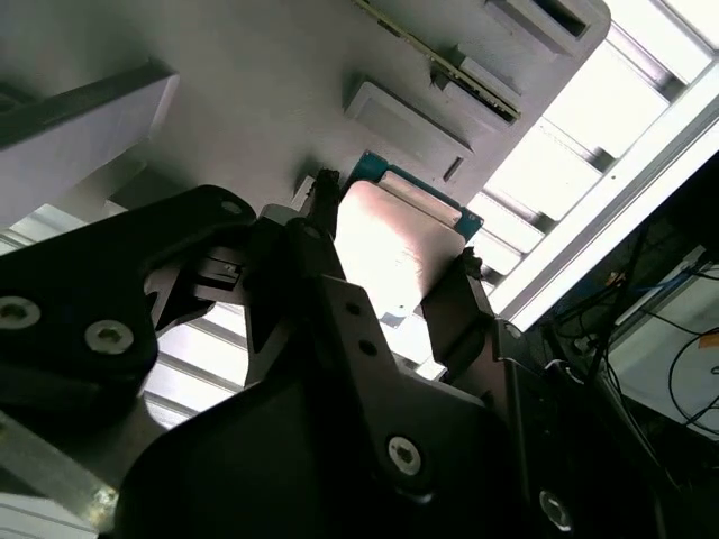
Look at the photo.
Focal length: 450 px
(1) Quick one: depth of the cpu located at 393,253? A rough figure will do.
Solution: about 144mm
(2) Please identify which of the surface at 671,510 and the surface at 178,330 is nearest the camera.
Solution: the surface at 671,510
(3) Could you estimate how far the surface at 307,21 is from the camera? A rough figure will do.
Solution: about 178mm
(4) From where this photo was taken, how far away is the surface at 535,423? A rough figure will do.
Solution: about 83mm
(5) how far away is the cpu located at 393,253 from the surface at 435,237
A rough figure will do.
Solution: about 14mm
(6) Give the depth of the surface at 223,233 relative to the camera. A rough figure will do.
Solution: about 100mm
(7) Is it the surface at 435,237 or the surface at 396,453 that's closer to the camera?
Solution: the surface at 396,453
